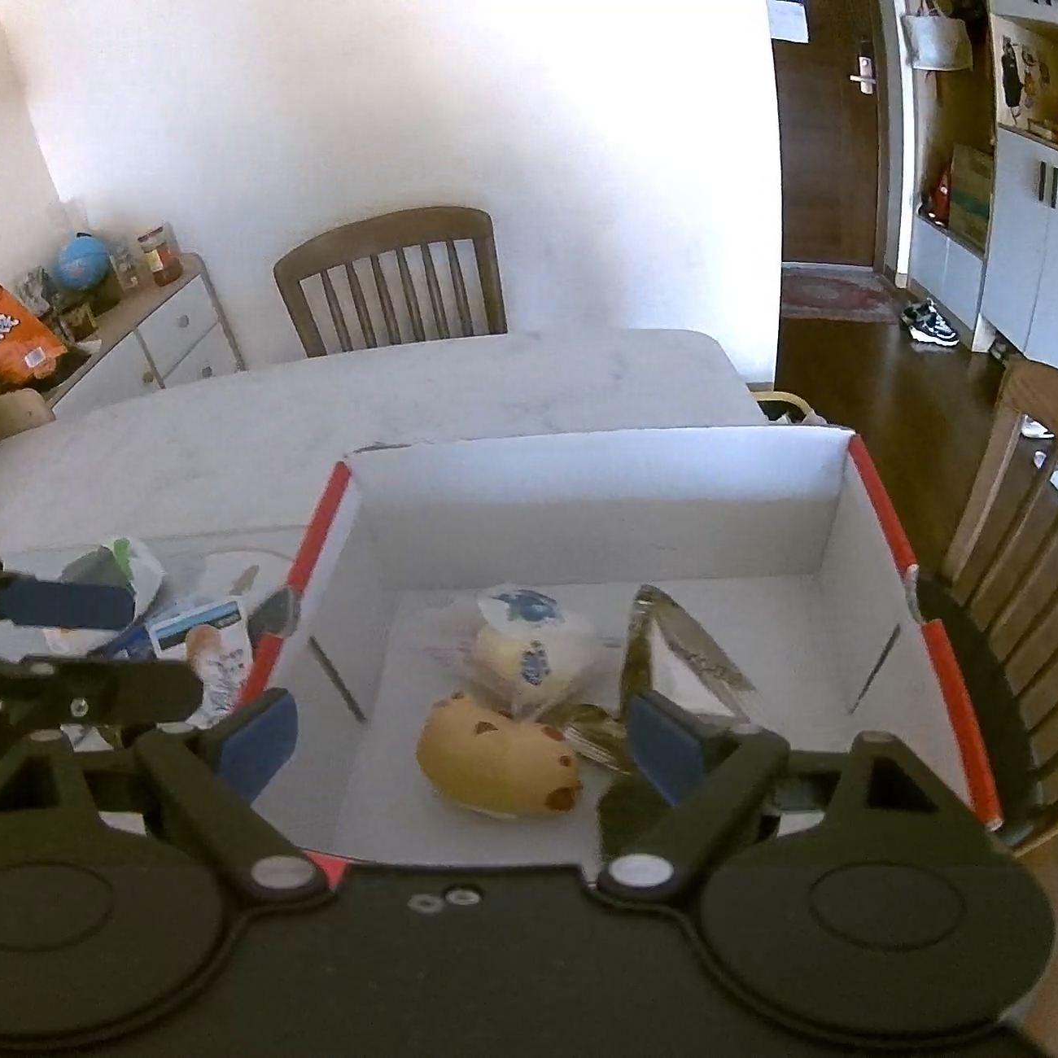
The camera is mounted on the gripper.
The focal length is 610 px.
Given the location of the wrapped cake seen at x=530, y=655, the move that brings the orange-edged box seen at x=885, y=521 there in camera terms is 15.8 centimeters to the left, 6.3 centimeters down and 5.9 centimeters forward.
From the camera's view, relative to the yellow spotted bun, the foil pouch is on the right.
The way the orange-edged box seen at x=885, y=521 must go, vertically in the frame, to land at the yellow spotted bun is down.
